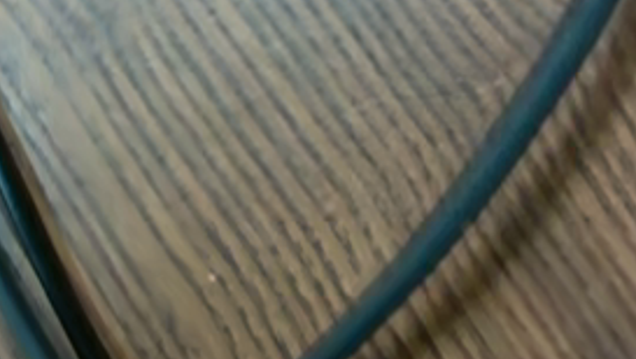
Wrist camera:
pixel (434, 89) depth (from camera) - 10 centimetres.
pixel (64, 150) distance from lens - 10 centimetres.
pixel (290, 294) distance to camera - 10 centimetres.
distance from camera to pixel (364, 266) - 10 centimetres.
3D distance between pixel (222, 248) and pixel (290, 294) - 1 centimetre.
